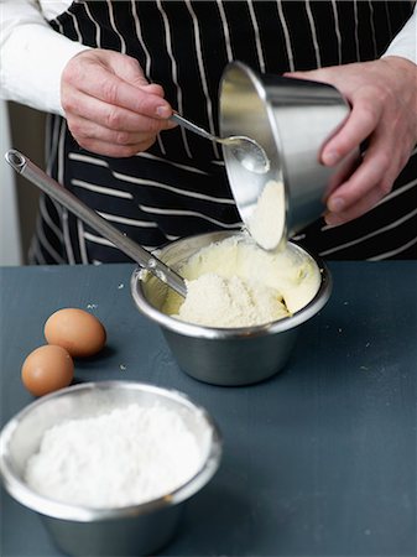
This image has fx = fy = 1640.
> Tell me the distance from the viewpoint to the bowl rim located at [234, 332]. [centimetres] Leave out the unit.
147
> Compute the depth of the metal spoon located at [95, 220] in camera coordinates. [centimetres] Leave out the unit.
157
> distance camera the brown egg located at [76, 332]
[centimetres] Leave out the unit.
156
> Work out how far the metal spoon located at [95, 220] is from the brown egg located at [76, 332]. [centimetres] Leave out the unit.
11
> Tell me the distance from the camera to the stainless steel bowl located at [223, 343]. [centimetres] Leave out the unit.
148
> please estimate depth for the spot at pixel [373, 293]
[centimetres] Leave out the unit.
169
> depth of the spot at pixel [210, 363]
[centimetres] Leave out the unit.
150
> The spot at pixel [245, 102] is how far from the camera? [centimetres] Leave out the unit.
151
